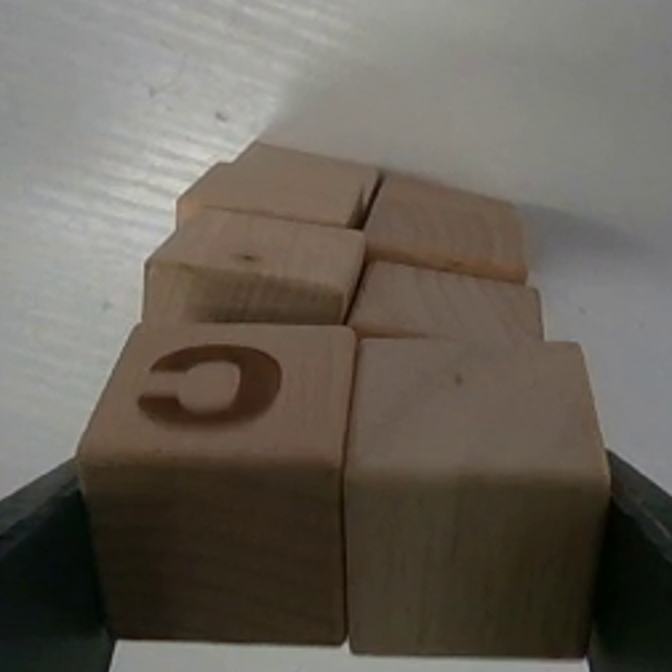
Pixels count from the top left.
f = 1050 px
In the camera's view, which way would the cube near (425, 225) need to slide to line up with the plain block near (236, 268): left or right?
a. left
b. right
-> a
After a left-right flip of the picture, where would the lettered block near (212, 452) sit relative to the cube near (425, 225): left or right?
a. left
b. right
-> b
